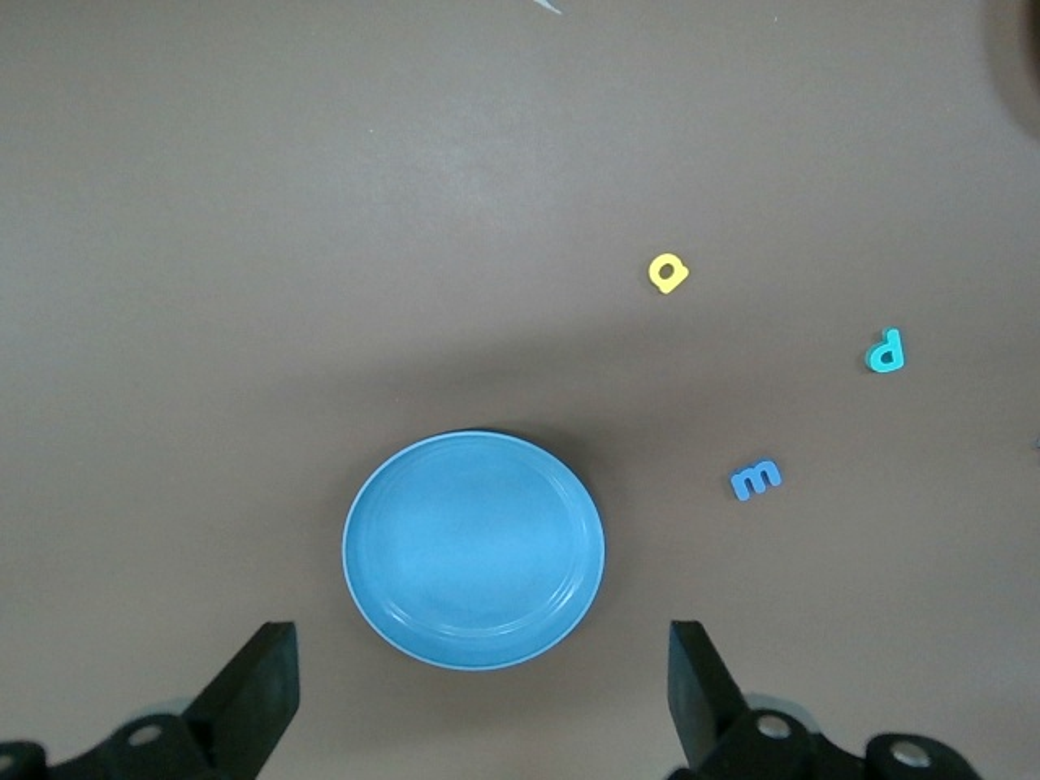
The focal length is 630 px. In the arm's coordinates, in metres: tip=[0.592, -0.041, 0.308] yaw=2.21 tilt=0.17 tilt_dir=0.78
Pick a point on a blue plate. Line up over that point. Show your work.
Blue plate: at (475, 535)
Spot straight below the gripper: (499, 372)
Offset right in the picture: about -0.023 m
Offset up in the picture: about -0.128 m
Picture right, in the arm's axes = (cos(yaw), sin(yaw)) = (cos(2.21), sin(2.21)) = (-0.597, 0.803)
Picture up, in the arm's axes = (-sin(yaw), cos(yaw)) = (-0.803, -0.597)
Move = offset right * picture right + offset up * picture up = -0.023 * (-0.597, 0.803) + (-0.128) * (-0.803, -0.597) = (0.117, 0.058) m
Goal = tip + move = (0.592, -0.041) + (0.117, 0.058) = (0.709, 0.017) m
Distance to move = sqrt(0.117^2 + 0.058^2) = 0.131 m
Lined up already (within 0.02 m)? 0.131 >= 0.02, so no
